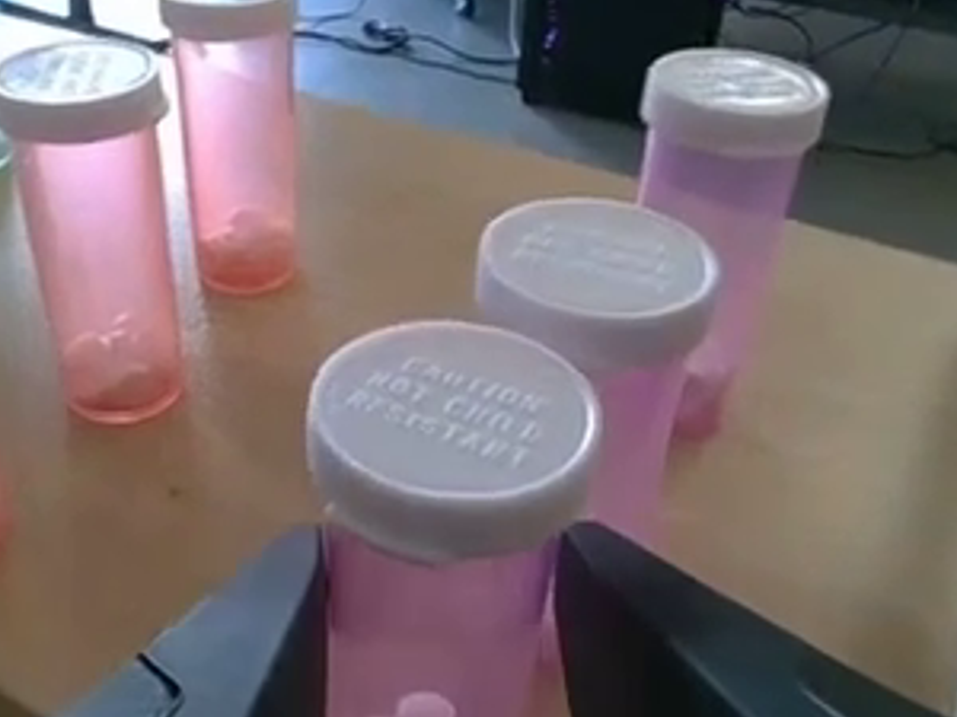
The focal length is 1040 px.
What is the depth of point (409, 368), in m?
0.096
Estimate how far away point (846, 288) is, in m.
0.223
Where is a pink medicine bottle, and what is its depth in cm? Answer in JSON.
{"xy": [78, 100], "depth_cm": 15.0}
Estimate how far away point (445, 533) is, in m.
0.087
